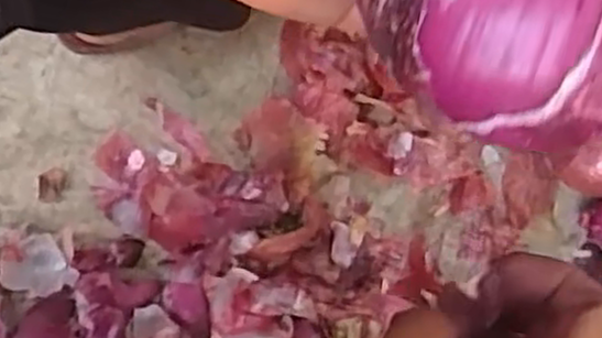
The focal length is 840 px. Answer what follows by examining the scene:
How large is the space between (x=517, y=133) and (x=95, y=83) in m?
0.62

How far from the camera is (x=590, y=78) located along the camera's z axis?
0.19 meters

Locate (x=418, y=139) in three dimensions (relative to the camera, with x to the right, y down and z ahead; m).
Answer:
(0.106, -0.027, 0.754)

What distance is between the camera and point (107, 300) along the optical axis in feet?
2.34

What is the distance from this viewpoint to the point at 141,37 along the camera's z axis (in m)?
0.76

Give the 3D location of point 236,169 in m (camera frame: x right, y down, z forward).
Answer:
(-0.057, 0.000, 0.754)

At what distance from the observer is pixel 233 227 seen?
73.5 centimetres

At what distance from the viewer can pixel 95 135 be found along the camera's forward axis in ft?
2.49

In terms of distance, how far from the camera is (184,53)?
78.0cm

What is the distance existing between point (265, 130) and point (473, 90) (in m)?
0.54

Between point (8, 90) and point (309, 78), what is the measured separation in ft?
0.88

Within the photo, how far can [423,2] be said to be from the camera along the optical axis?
0.20 meters

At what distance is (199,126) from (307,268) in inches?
6.43

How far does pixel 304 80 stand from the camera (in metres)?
0.76

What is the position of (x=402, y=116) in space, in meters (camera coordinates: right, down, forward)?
(0.091, -0.047, 0.752)

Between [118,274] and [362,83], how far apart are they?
0.27 metres

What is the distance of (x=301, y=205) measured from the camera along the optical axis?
2.419 ft

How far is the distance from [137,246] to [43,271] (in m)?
0.08
